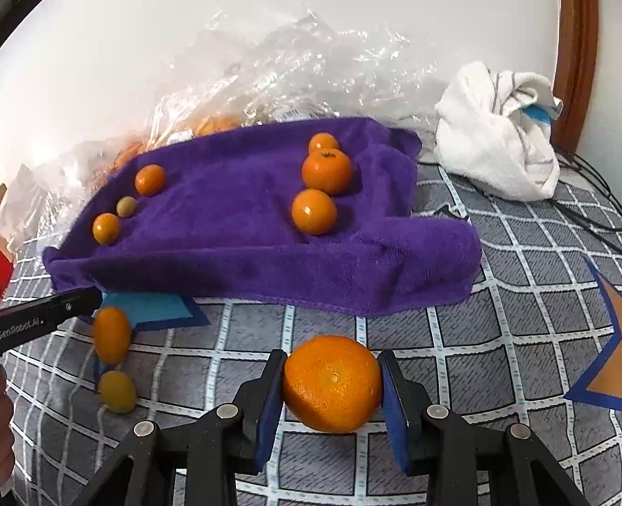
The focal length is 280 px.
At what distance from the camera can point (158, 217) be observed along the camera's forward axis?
0.873 ft

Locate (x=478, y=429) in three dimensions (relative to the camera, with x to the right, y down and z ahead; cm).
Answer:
(5.0, 5.2, 6.2)

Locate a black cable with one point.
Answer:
(616, 229)

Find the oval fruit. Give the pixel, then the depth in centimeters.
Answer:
[112, 335], 15.4 centimeters

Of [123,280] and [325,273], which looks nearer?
[325,273]

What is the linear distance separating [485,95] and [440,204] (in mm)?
128

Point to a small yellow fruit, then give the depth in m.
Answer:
[118,392], 0.128 m

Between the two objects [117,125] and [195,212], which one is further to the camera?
[117,125]

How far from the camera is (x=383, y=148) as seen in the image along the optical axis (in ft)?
0.693

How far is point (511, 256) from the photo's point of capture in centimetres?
16.9

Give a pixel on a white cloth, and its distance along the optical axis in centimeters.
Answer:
(497, 143), 18.5 centimeters

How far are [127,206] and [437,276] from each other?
1.033 feet

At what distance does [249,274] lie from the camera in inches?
6.59

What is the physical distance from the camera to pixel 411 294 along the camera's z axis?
15.2cm

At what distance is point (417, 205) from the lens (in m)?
0.219

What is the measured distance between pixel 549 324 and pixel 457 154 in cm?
16.3

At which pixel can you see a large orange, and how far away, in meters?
[332,382], 0.091 meters

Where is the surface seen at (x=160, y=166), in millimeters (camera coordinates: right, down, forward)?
(-184, -109, 301)

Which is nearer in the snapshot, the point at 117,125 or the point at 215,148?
the point at 215,148

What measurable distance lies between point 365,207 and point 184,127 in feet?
1.093

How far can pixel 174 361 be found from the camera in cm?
15.7

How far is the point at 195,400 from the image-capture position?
137mm
